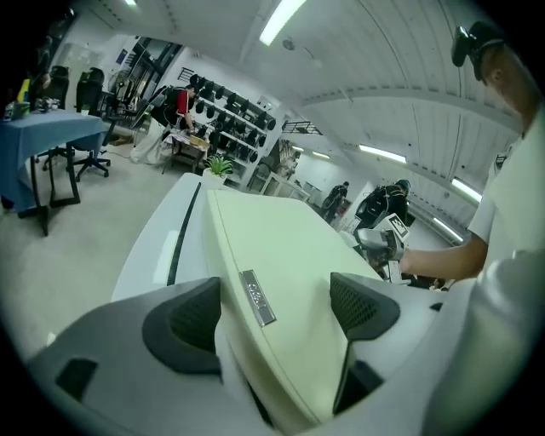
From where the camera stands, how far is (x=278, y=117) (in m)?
2.857

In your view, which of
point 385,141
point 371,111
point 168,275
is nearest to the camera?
point 168,275

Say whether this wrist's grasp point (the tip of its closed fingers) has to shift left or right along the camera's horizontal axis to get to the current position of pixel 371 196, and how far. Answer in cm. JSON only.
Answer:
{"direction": "right", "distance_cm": 108.2}

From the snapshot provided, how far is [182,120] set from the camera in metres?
1.758

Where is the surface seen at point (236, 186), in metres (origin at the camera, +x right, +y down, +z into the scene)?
(-0.912, -0.674, 3.012)

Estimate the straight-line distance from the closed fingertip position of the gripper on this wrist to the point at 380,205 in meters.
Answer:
1.509

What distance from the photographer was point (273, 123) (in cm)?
241.5

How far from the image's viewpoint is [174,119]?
168.1 centimetres

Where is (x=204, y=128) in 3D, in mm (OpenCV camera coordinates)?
(-1313, -1630, 2005)

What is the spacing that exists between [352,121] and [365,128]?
0.346 metres

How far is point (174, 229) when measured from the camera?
0.516 feet

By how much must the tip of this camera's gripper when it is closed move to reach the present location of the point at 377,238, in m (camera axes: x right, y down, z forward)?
(0.161, -0.014, 0.064)

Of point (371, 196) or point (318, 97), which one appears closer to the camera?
point (371, 196)

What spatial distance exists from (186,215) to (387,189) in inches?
65.42

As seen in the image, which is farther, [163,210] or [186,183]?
[186,183]

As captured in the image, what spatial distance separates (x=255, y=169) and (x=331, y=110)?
251.5 cm

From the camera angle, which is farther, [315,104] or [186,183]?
[315,104]

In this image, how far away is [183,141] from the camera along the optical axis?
1.493m

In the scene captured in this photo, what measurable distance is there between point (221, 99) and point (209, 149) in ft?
3.583

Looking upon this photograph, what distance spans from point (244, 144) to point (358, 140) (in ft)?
10.364

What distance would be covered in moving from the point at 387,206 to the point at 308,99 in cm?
319.7

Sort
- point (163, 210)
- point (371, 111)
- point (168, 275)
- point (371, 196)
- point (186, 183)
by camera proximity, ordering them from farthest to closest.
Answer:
1. point (371, 111)
2. point (371, 196)
3. point (186, 183)
4. point (163, 210)
5. point (168, 275)

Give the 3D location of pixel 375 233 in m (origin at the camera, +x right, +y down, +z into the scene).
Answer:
(0.165, 0.033, 0.177)

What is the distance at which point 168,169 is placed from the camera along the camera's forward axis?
1.840 meters

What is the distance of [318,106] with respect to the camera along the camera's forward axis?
105.34 inches

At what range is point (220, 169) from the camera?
284 mm
